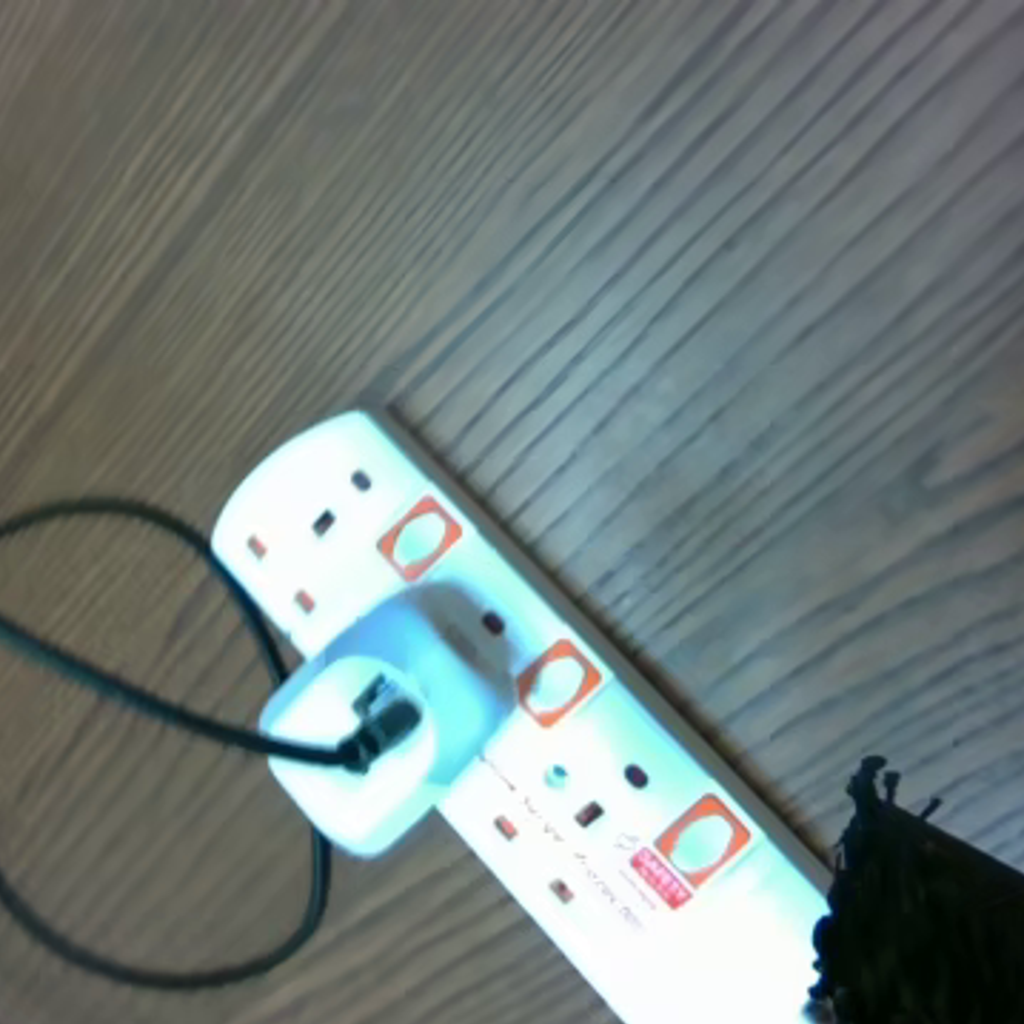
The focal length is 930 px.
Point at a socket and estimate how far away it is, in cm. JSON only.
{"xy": [628, 840], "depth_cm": 24.4}
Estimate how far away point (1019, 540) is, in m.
0.222
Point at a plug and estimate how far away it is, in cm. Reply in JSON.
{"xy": [395, 688], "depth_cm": 22.9}
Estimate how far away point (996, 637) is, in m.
0.226
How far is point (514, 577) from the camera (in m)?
0.255
